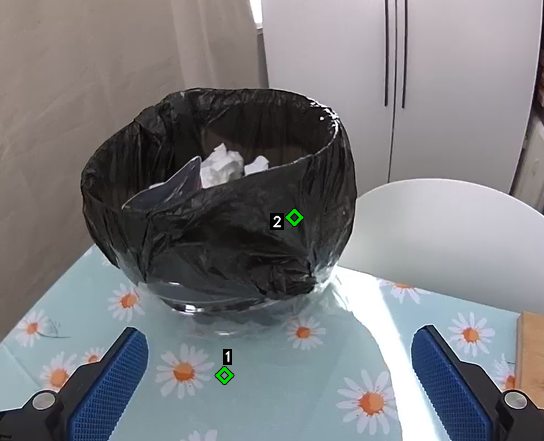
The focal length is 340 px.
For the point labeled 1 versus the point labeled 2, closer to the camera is the point labeled 2.
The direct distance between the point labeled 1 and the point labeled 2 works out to 178mm.
